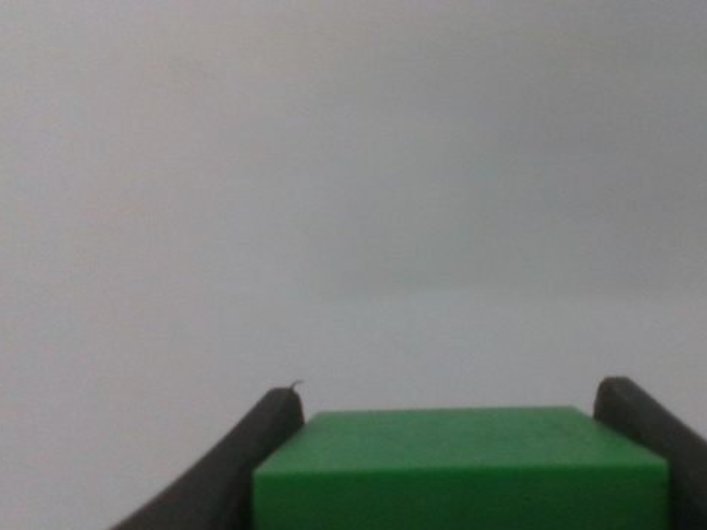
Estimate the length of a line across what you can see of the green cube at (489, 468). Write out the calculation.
Physical size ≈ 5.3 cm
Edges: (258, 468), (666, 468)
Size in pixels = 666 − 258 = 408 px
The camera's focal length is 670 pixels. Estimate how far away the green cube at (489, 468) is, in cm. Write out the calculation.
Depth = focal length × physical size / size in pixels = 670 × 5.3 / 408 = 8.7 cm
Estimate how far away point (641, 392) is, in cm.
11.0
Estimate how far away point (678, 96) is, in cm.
25.1
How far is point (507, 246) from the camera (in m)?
0.237
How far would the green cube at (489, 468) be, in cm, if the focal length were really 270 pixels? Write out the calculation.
Depth = focal length × physical size / size in pixels = 270 × 5.3 / 408 = 3.5 cm
